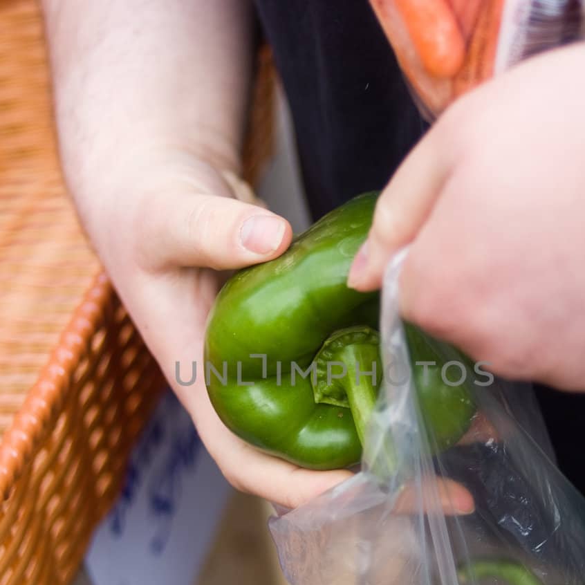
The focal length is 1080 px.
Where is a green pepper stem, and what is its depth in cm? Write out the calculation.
Position in the image: (359, 400)
Edge pixels: (353, 352), (365, 445)
Span in the image = sqrt((365 - 353)^2 + (445 - 352)^2) = 94 px
Physical span: about 2.9 cm
Distance from the camera = focal length * physical span / span in the image = 1080 * 2.9 / 94 = 33.3 cm
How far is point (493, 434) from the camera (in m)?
0.34
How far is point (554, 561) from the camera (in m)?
0.35
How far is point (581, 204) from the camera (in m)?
0.24
